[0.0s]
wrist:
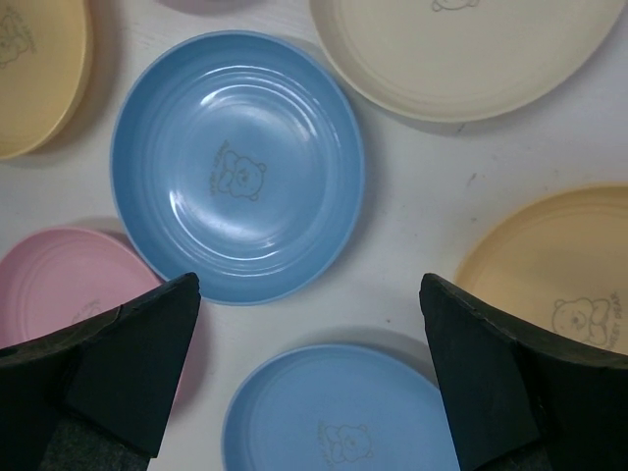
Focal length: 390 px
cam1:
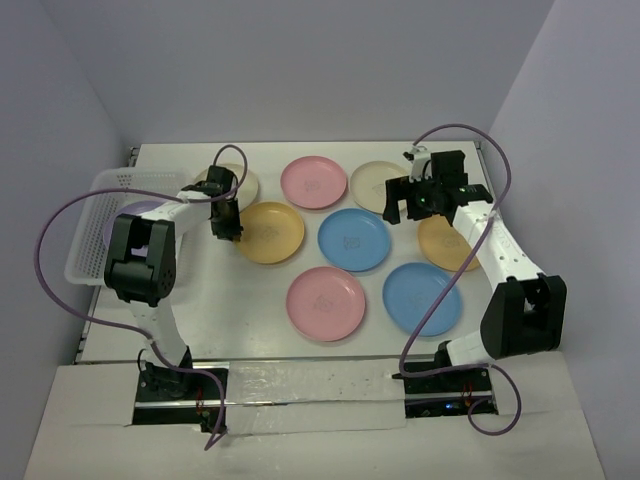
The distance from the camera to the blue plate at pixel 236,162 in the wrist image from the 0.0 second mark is 30.1 centimetres.
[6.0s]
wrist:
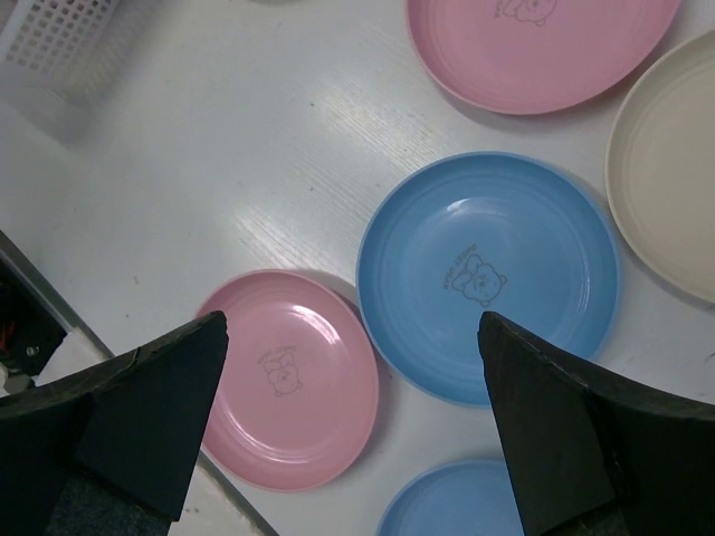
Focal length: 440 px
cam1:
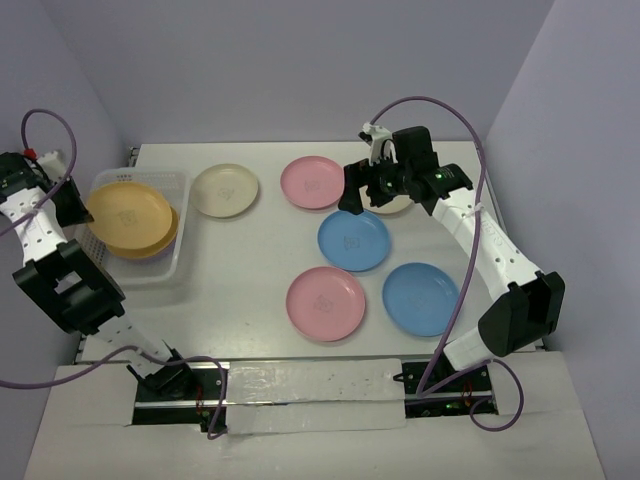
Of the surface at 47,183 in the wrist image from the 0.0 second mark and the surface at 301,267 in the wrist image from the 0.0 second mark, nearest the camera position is the surface at 301,267 in the wrist image from the 0.0 second mark.
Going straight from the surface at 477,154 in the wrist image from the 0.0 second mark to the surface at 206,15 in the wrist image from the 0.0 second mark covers 22.8 centimetres.
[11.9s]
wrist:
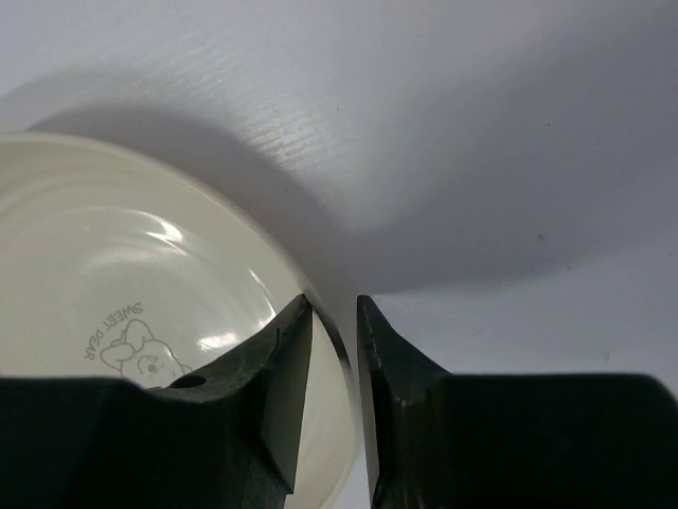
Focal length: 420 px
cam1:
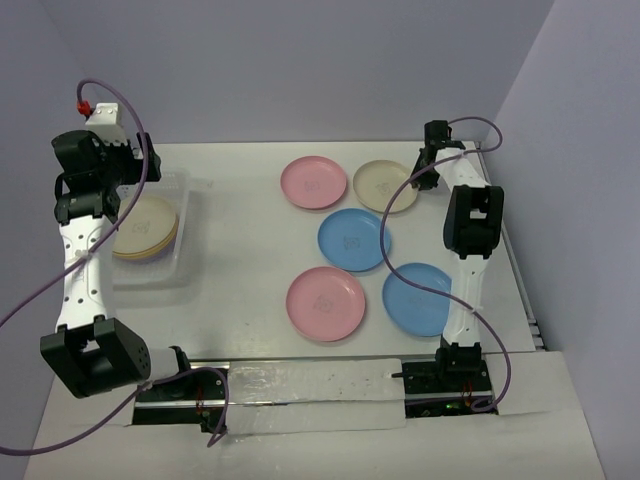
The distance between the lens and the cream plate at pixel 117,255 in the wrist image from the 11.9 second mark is 15.9 centimetres.
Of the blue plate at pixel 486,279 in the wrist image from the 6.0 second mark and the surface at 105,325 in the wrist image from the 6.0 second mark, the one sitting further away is the surface at 105,325 in the wrist image from the 6.0 second mark.
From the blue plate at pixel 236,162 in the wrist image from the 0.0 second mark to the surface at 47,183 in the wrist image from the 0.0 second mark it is 18.4 centimetres.
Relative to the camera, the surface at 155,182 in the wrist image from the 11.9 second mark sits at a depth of 14.2 centimetres.
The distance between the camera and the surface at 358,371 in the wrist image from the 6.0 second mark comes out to 38.7 centimetres.
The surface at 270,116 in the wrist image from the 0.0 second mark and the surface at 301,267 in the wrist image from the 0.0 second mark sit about 11.6 centimetres from each other.
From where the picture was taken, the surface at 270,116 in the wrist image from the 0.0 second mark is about 29.0 centimetres away.
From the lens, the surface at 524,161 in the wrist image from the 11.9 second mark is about 12.9 centimetres away.
